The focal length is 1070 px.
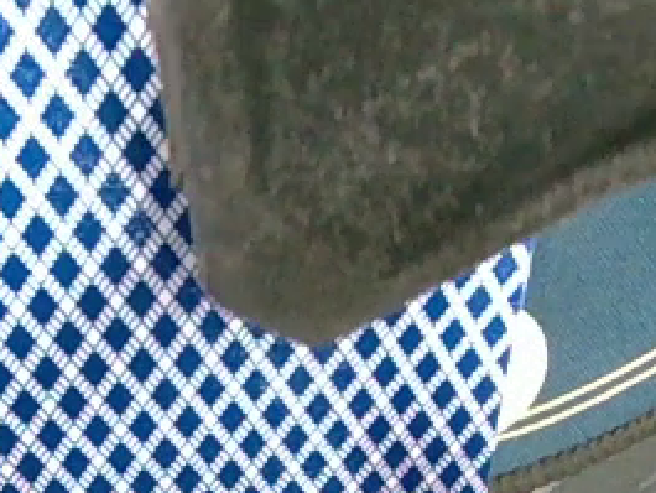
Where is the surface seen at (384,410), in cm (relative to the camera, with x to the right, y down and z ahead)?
(0.5, 1.5, 9.7)

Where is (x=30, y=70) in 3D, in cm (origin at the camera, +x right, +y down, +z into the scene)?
(-2.1, -1.3, 7.6)

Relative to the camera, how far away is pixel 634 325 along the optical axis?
0.284 metres

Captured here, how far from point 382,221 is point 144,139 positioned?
0.085ft

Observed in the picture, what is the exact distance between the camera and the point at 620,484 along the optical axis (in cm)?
31.1

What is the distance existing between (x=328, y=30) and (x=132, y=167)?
32 mm

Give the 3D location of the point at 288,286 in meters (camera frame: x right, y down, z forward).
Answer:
(-0.003, 0.002, 0.066)

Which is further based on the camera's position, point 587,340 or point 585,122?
point 587,340

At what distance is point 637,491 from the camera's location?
0.314m

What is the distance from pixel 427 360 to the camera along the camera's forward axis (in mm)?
97

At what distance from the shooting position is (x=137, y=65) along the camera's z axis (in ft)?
0.257

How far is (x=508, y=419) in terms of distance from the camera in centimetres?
28.4

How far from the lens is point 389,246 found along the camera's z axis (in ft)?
0.207

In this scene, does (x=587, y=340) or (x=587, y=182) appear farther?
(x=587, y=340)

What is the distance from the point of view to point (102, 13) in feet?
0.250

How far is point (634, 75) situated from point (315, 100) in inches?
0.60

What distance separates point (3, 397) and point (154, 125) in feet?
0.085

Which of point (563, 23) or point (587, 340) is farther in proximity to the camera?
point (587, 340)

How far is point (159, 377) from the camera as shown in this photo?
0.292 feet

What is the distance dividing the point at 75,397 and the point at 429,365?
0.103ft
